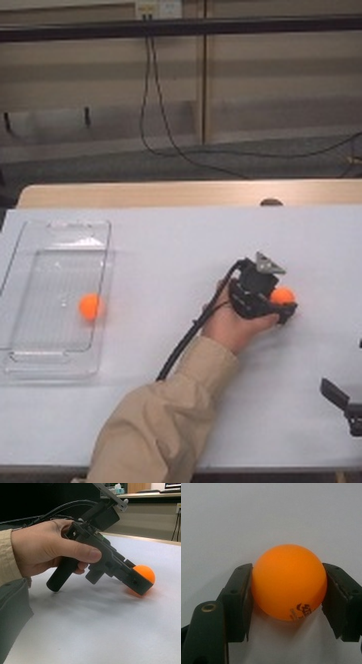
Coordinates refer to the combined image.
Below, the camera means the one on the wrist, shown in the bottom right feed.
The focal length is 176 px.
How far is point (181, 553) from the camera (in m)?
0.12
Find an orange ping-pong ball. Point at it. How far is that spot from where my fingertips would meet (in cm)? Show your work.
Where the fingertips would meet: at (284, 578), depth ≈ 11.4 cm
Orange ping-pong ball: at (288, 582), depth ≈ 6.7 cm
Ahead = object depth - fingertip depth = 6.7 - 11.4 = -4.7 cm
Right of the fingertips ≈ -0.2 cm
Down from the fingertips ≈ -0.2 cm
Straight-line distance = √(ahead² + right² + down²) = √((-4.7)² + (-0.2)² + (-0.2)²) = 4.7 cm
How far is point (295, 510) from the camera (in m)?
0.16
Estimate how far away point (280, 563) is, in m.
0.07
